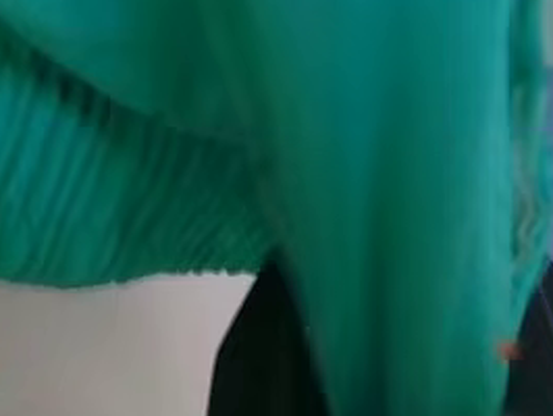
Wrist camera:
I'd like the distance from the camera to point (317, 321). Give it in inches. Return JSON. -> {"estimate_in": 2.7}
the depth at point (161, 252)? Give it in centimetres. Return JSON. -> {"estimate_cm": 9.4}
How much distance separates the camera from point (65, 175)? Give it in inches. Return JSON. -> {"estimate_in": 3.5}
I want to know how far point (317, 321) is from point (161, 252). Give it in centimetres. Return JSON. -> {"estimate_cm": 3.0}
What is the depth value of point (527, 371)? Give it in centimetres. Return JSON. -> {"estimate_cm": 6.6}
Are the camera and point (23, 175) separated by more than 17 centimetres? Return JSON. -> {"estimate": false}
